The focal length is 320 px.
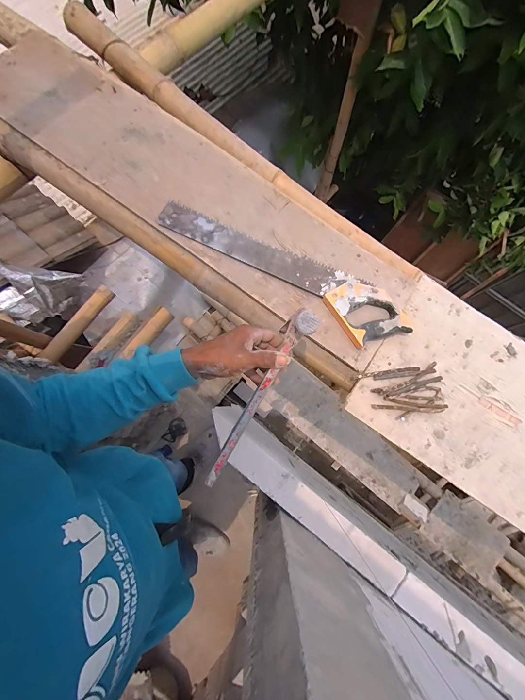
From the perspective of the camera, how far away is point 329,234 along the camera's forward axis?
2.168ft

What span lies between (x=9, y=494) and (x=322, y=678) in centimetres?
32.4

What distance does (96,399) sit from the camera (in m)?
0.376

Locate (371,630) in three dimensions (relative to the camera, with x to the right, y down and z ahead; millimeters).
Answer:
(162, 417, 470)

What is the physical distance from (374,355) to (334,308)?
0.118 meters

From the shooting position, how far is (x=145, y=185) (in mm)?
631

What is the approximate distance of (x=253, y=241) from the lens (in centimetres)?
62.7

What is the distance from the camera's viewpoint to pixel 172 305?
2.347m

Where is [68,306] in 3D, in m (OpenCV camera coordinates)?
(-1.153, -0.261, 1.876)

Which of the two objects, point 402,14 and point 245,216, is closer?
point 245,216

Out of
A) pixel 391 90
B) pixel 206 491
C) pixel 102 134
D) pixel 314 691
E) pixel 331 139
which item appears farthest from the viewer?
pixel 331 139

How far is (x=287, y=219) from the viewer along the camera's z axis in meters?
0.659

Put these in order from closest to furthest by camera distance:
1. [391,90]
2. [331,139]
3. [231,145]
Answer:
1. [231,145]
2. [391,90]
3. [331,139]

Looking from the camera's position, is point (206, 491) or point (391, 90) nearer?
point (206, 491)

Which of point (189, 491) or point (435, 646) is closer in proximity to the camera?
point (435, 646)

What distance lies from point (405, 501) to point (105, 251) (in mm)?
2694

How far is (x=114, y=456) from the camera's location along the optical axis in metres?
0.535

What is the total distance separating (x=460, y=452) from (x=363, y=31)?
1.949m

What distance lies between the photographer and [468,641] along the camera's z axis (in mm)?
687

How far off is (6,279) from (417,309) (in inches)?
76.68

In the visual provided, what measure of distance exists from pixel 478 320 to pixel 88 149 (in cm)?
85.2

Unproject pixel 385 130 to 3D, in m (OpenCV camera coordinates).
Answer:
(0.799, -1.423, 2.049)

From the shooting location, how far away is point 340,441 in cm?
230.3
